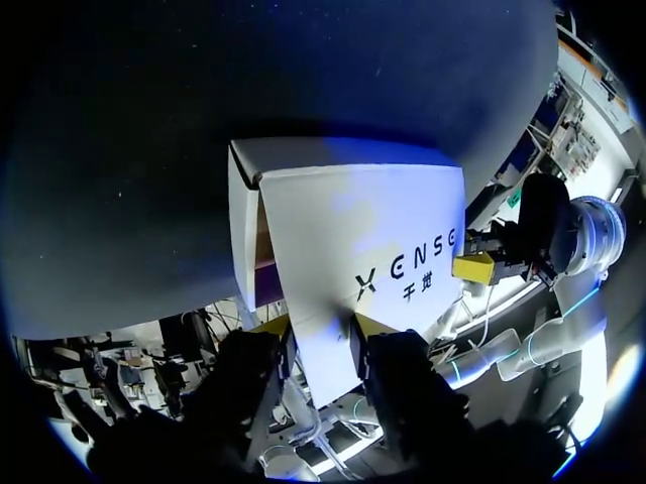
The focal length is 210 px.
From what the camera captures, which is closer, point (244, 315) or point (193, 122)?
point (193, 122)

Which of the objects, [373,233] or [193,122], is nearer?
[193,122]

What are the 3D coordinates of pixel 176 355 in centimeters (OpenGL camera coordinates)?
(-96.5, -77.0, -97.2)

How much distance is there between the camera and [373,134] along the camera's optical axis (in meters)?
0.140

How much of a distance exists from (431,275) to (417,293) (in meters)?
0.023

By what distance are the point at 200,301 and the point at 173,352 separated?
132.7 centimetres

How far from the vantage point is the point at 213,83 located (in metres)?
0.064

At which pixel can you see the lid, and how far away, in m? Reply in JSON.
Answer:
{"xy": [353, 262], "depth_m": 0.119}

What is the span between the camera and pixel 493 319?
3514 mm

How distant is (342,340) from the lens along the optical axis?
131 mm

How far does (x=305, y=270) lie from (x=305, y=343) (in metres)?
0.046

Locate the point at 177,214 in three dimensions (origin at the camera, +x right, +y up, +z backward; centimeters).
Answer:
(-9.0, 1.4, -10.7)

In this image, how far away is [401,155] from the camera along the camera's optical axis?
0.136 metres

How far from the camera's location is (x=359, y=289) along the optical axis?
0.127 meters

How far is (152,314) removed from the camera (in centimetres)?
16.9

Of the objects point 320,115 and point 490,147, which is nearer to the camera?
point 320,115

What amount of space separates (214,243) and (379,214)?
0.119m

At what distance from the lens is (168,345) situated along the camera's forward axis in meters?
0.968
